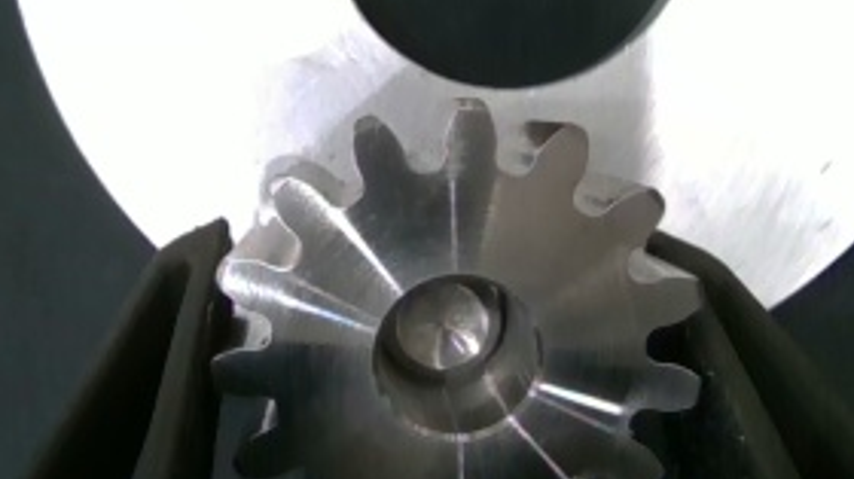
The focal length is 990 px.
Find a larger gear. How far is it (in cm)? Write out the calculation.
Location: (452, 291)
Edge pixels: (239, 340), (645, 340)
Size in pixels = 645 - 239 = 406 px
Physical size ~ 4.0 cm
Distance = focal length * physical size / size in pixels = 990 * 4.0 / 406 = 9.8 cm
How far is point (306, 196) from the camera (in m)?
0.10
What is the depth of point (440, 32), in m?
0.14
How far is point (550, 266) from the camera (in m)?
0.10
